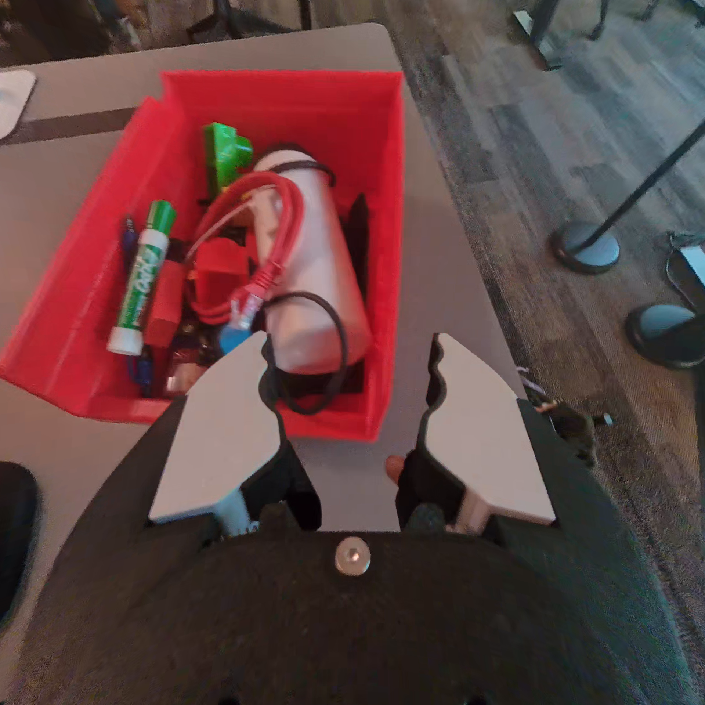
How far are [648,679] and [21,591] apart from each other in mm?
340

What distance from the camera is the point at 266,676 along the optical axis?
0.125ft

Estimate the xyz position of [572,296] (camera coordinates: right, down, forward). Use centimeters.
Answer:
(81.0, -20.5, 108.8)

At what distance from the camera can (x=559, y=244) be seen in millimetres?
1137

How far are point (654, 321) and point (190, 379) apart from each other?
1401 mm

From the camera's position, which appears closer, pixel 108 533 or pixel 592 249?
pixel 108 533

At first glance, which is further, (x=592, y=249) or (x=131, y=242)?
(x=592, y=249)

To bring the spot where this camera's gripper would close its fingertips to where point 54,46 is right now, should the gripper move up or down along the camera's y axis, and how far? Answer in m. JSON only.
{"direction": "up", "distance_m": 1.527}

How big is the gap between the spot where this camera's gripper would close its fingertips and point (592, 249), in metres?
1.39

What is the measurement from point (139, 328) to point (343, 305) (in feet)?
0.47

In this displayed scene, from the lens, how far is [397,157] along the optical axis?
210 millimetres

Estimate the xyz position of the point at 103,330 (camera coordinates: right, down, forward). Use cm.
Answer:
(-17.8, -1.6, 21.1)

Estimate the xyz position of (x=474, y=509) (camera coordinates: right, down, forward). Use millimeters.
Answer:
(26, 33, 63)

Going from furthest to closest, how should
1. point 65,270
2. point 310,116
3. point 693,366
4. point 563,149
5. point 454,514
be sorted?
point 563,149 → point 693,366 → point 310,116 → point 65,270 → point 454,514

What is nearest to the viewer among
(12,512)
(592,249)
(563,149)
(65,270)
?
(65,270)

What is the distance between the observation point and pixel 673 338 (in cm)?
98.2

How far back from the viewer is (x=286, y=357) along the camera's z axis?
192 mm

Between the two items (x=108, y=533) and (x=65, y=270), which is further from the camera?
(x=65, y=270)

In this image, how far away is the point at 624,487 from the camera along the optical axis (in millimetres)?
851

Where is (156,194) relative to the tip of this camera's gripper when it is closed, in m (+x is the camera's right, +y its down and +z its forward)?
(-0.168, -0.128, 0.109)

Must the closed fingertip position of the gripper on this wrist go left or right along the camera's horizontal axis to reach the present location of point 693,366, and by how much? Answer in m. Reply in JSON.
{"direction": "right", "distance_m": 1.124}

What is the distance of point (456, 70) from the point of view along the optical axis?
5.331ft

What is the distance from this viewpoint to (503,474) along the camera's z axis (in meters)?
0.07

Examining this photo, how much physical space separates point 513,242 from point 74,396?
1.38 metres

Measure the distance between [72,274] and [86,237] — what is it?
0.03 metres

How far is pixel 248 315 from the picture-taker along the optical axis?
17.8 cm

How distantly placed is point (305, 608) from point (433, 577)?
2.0 cm
